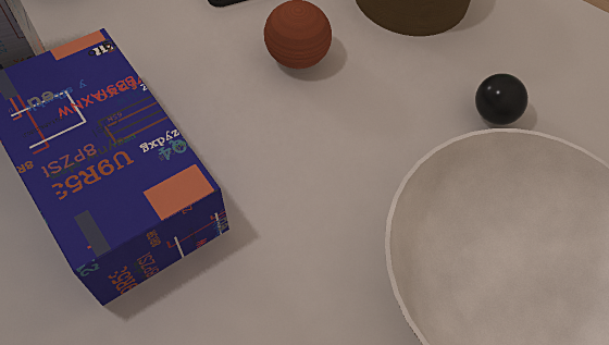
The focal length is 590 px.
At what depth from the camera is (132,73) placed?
423 millimetres

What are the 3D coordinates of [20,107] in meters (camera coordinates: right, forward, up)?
(-0.187, 0.407, 0.044)

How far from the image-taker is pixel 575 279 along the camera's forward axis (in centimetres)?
40.6

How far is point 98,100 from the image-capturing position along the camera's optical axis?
41.1 cm

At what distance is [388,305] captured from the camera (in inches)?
15.92

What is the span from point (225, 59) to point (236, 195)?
13.4cm

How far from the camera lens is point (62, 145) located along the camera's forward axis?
392 millimetres

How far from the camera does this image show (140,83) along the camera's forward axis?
41.9cm

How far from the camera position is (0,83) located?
416mm

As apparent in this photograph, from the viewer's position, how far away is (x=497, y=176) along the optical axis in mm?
423

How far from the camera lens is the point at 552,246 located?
0.420 m

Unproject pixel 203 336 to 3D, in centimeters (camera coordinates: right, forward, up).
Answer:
(-6.5, 39.3, -10.7)

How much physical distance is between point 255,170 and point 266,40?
10.9 cm

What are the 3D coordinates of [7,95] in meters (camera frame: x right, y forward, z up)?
(-0.197, 0.411, 0.052)

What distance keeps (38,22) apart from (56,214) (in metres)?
0.239
